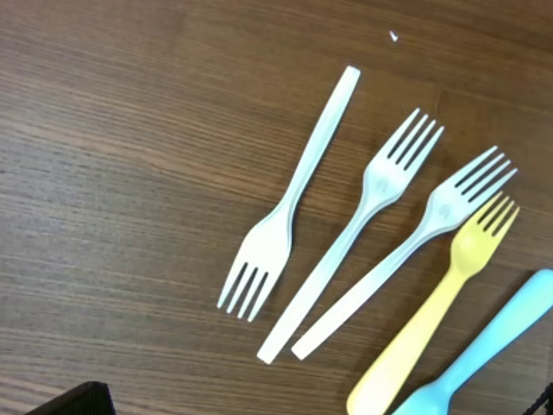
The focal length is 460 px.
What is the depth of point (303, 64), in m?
0.278
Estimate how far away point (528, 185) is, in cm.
29.4
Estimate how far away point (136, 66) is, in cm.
25.9
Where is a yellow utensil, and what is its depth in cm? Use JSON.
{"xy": [485, 229], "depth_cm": 28.2}
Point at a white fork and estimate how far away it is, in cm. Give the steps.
Position in the image: (391, 171)
Opposite edges: (264, 361), (426, 117)
Apparent size = √((426 − 264)² + (361 − 117)²) = 293 px
Physical size ≈ 17.8 cm
Distance = focal length × physical size ÷ apparent size = 460 × 17.8 ÷ 293 = 27.9 cm
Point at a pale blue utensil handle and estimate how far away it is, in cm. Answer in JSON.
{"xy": [536, 296], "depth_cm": 27.6}
